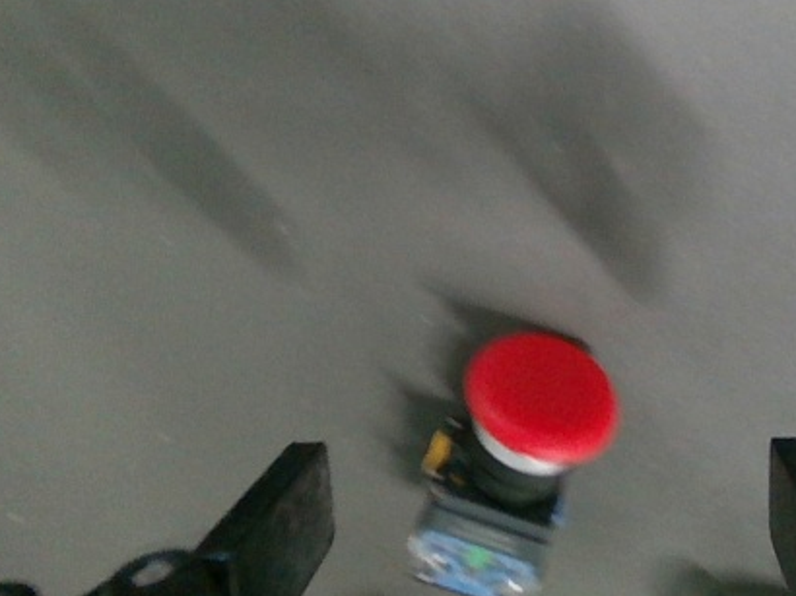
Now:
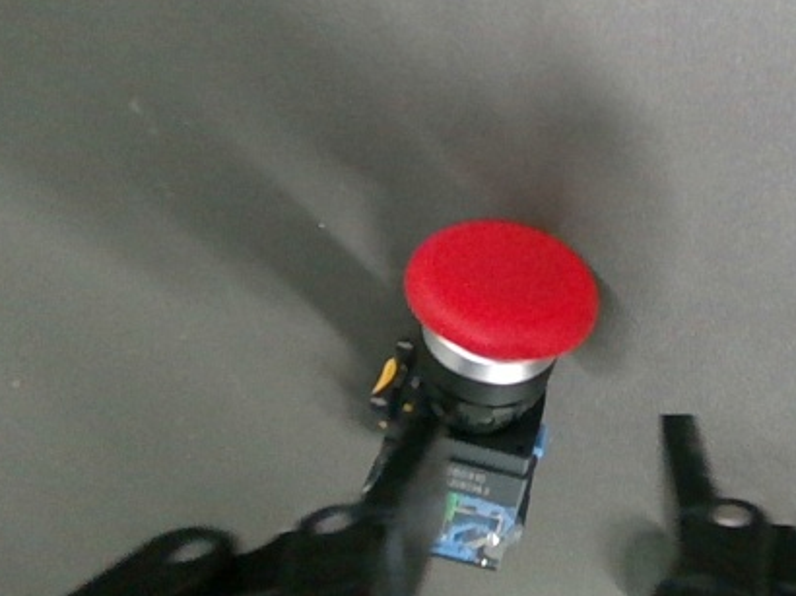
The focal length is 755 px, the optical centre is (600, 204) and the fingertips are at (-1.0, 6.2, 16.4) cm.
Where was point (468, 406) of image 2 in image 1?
[504, 486]
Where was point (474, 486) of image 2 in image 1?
[501, 545]
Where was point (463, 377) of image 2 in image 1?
[503, 465]
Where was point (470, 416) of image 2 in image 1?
[504, 492]
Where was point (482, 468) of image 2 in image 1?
[509, 532]
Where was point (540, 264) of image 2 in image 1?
[575, 386]
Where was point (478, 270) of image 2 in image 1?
[523, 385]
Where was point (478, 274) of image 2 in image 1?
[523, 388]
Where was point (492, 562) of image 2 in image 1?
out of view
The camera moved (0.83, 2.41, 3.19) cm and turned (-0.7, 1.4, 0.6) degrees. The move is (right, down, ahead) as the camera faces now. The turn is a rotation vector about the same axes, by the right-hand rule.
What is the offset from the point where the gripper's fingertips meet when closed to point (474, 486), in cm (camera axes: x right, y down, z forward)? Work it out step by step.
Same point in image 1: (501, 545)
Lens distortion: small
Corrected for the turn = (501, 545) rotated by (0.7, -1.4, -0.6) degrees = (486, 536)
Shift in y = 536 - 486 = 50 px
Pixels from centre = 536 - 204 = 332 px
Depth = (focal length * move down - pixels from centre * move ahead) / shift = (755 * 2.41 - 332 * 3.19) / 50 = (1819.55 - 1059.08) / 50 = 760.47 / 50 = 15.2 cm
Right of the camera = (x - centre x) * depth / focal length = (474 - 600) * 15.2 / 755 = -2.5 cm
Down from the camera = (y - centre y) * depth / focal length = (486 - 204) * 15.2 / 755 = 5.7 cm
From the fingertips = (right, down, depth) - fingertips = (-2.5, 5.7, 15.2) - (-1.0, 6.2, 16.4) = (-1.5, -0.5, -1.2) cm
Would the fingertips close on that exact spot? yes
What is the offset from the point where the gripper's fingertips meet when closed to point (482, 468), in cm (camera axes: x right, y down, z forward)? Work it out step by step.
Same point in image 1: (509, 532)
Lens distortion: small
Corrected for the turn = (509, 532) rotated by (0.7, -1.4, -0.6) degrees = (494, 523)
Shift in y = 523 - 468 = 55 px
Pixels from centre = 523 - 204 = 319 px
Depth = (focal length * move down - pixels from centre * move ahead) / shift = (755 * 2.41 - 319 * 3.19) / 55 = (1819.55 - 1017.61) / 55 = 801.94 / 55 = 14.6 cm
Right of the camera = (x - centre x) * depth / focal length = (482 - 600) * 14.6 / 755 = -2.3 cm
Down from the camera = (y - centre y) * depth / focal length = (468 - 204) * 14.6 / 755 = 5.1 cm
From the fingertips = (right, down, depth) - fingertips = (-2.3, 5.1, 14.6) - (-1.0, 6.2, 16.4) = (-1.3, -1.1, -1.8) cm
Would the fingertips close on that exact spot? maybe
